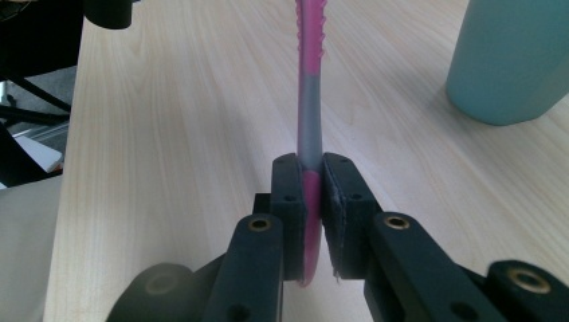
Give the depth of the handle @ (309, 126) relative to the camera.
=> 95 millimeters.
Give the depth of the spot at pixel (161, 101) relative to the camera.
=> 285 millimeters.
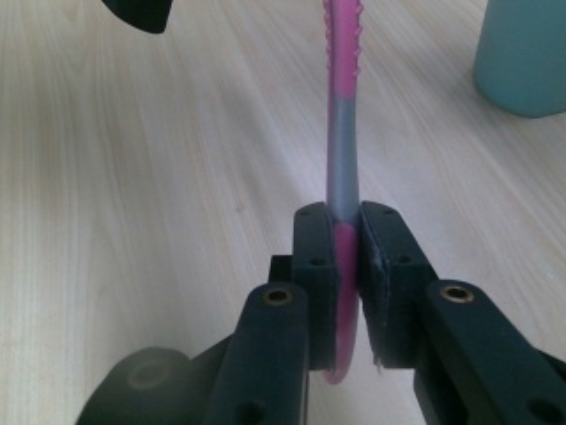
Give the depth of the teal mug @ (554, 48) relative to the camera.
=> 180 millimeters.
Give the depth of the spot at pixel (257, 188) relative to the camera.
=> 225 millimeters.
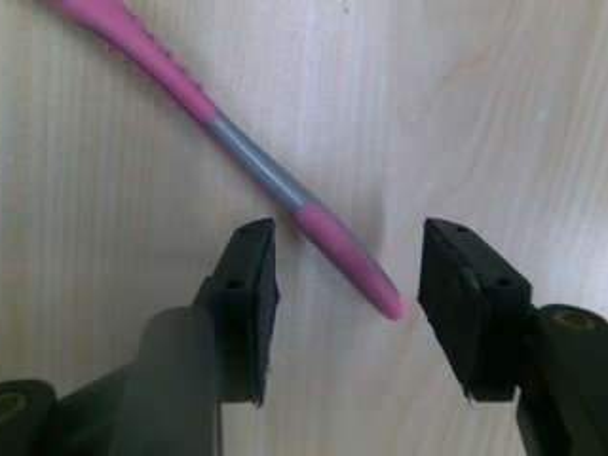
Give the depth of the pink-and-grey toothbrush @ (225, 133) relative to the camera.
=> 104 millimeters.
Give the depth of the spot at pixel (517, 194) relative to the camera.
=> 136 millimeters.
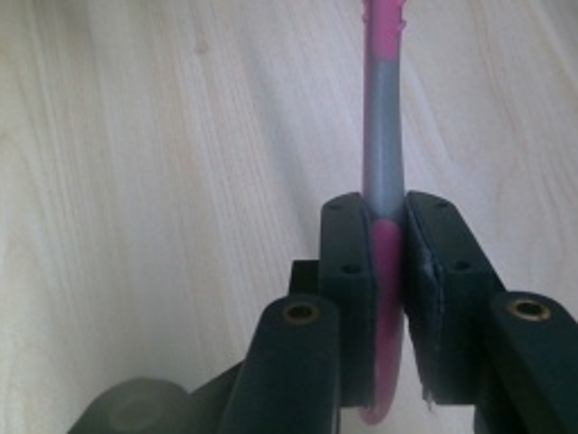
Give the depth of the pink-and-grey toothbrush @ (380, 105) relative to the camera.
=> 86 millimeters.
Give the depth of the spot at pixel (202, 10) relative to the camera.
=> 212 millimeters.
